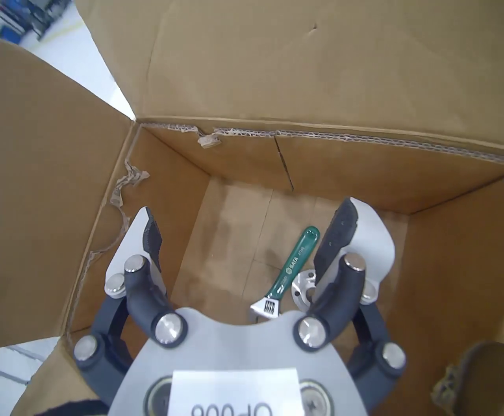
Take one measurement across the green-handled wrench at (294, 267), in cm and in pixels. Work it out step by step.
True size ≈ 13.4 cm
Edges: (260, 316), (319, 233)
Size in the image = √((319 − 260)² + (316 − 233)²) = 102 px
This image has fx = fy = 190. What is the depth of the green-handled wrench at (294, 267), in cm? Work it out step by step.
Distance from the camera = focal length × true size ÷ size in the image = 190 × 13.4 ÷ 102 = 25.0 cm
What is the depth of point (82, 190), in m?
0.170
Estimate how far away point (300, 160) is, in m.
0.164
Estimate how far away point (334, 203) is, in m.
0.249
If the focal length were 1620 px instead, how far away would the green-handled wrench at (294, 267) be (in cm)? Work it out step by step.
Distance from the camera = focal length × true size ÷ size in the image = 1620 × 13.4 ÷ 102 = 212.8 cm
